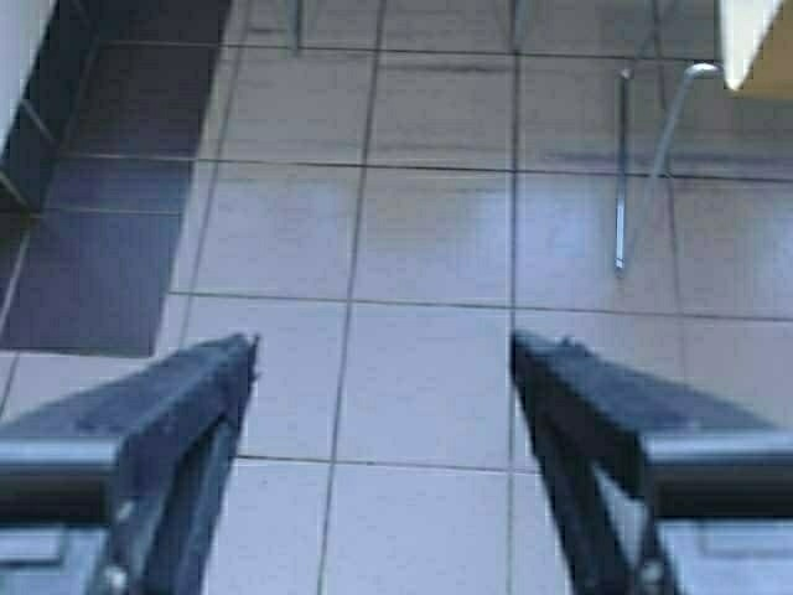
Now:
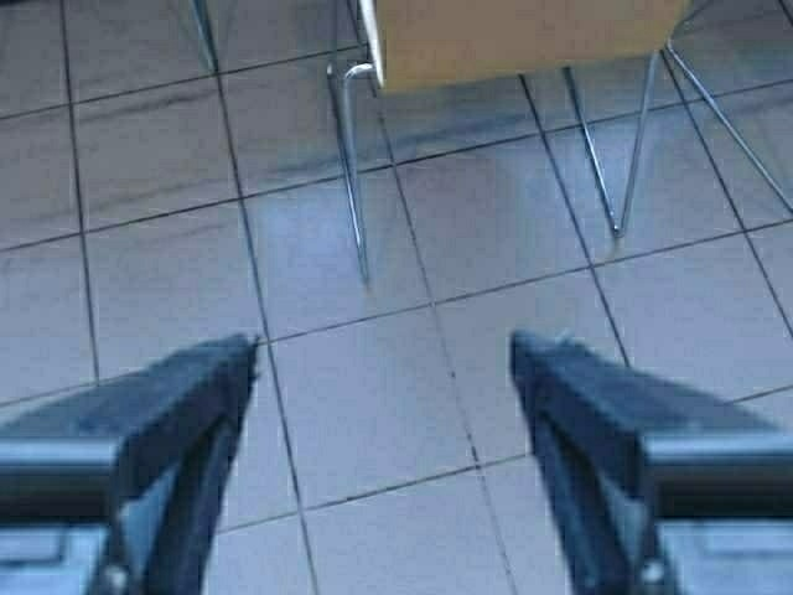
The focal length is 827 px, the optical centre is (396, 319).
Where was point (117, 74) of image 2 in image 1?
[425, 33]
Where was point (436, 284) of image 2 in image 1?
[687, 298]
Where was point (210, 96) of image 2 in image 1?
[506, 71]
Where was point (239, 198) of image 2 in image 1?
[513, 171]
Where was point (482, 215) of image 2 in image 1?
[747, 244]
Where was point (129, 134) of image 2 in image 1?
[424, 89]
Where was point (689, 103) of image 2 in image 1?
out of view
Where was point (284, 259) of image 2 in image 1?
[543, 237]
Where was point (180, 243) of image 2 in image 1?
[449, 198]
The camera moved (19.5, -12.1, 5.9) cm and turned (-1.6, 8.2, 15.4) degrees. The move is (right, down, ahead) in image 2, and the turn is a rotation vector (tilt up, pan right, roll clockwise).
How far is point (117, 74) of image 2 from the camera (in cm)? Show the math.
Match in image 1: (425, 33)
Lens distortion: small
Without the rotation = (425, 33) rotated by (1.6, -8.2, -15.4) degrees = (225, 22)
Disparity in x = 225 - 117 = 108 px
Pixels from centre = 225 - 396 = -171 px
Depth = (focal length × move right - pixels from centre × move ahead) / disparity = (827 × 19.5 - (-171) × 5.9) / 108 = (16126.5 - (-1008.9)) / 108 = 17135.4 / 108 = 158.7 cm
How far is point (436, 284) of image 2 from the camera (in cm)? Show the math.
Match in image 1: (687, 298)
Lens distortion: small
Without the rotation = (687, 298) rotated by (1.6, -8.2, -15.4) degrees = (543, 218)
Disparity in x = 543 - 436 = 107 px
Pixels from centre = 543 - 396 = 147 px
Depth = (focal length × move right - pixels from centre × move ahead) / disparity = (827 × 19.5 - 147 × 5.9) / 107 = (16126.5 - 867.3) / 107 = 15259.2 / 107 = 142.6 cm
